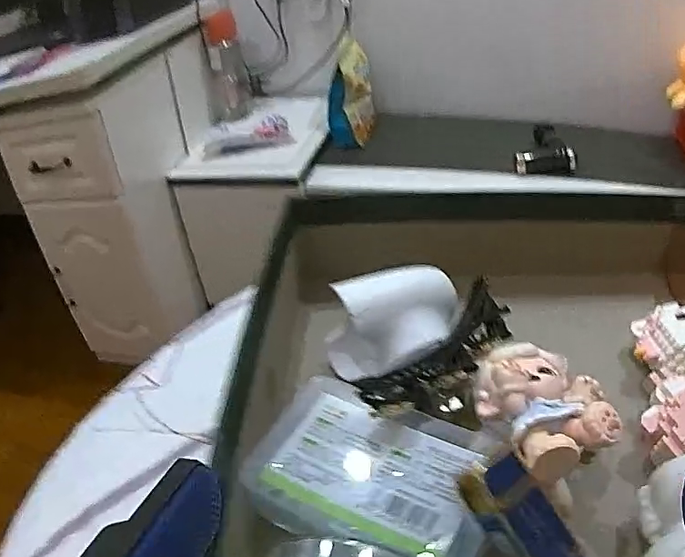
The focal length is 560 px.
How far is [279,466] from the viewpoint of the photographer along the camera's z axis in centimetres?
19.6

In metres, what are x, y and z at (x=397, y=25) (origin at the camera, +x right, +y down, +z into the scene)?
(0.109, -0.583, 1.200)

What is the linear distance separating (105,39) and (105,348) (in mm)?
720

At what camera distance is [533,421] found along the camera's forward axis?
177 millimetres

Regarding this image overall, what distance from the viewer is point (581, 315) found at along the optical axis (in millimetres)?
281

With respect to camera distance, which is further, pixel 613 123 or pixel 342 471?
pixel 613 123

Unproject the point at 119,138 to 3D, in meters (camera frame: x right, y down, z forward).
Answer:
(-0.424, -0.258, 0.970)

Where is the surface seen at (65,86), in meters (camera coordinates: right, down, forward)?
(-0.503, -0.336, 0.867)

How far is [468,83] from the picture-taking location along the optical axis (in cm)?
124.0

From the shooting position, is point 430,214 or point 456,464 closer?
point 456,464

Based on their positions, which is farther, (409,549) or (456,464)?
(456,464)

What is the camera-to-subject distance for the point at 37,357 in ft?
4.55

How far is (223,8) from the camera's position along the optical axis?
1.19 m

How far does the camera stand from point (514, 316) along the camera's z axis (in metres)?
0.29

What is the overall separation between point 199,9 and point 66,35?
320mm

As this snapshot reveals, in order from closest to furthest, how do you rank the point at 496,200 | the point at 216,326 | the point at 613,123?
the point at 496,200 < the point at 216,326 < the point at 613,123

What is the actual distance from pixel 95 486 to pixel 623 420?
248 mm

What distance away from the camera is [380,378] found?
0.663 feet

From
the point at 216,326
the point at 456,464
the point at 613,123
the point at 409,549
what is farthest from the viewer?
the point at 613,123

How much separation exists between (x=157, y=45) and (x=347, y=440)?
108.1cm

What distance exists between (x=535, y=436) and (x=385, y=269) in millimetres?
158

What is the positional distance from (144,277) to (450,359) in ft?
3.34

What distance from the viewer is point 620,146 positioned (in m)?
1.12
